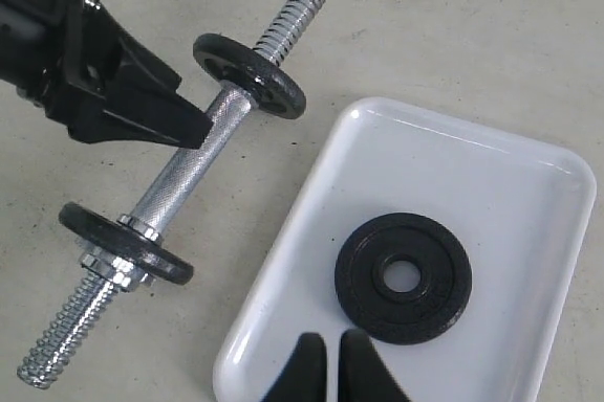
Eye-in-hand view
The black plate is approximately 0.09 metres in width.
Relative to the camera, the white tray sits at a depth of 0.39 metres.
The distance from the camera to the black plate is 0.35 metres.
